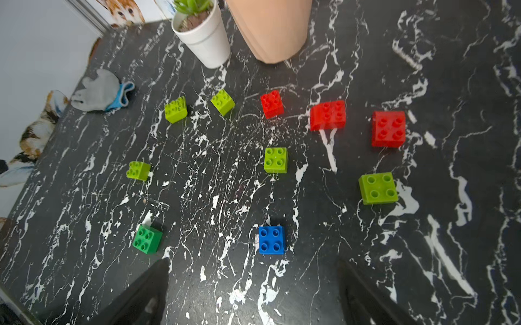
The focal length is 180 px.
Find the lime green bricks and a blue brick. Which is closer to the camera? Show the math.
Lime green bricks: at (276, 159), depth ≈ 26.6 cm
Blue brick: at (272, 240), depth ≈ 23.6 cm
Comparison: 23.6 < 26.6
Closer to the camera: blue brick
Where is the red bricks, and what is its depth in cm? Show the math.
Pixel: (327, 114)
Opposite edges: (310, 117), (345, 113)
Span in pixels = sqrt((345 - 310)^2 + (117 - 113)^2) = 35 px
Physical span ≈ 4.8 cm
Distance from the camera = focal length * physical span / span in pixels = 180 * 4.8 / 35 = 24.7 cm
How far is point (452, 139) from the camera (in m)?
0.222
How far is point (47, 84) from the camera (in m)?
0.541
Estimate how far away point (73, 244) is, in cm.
37.1
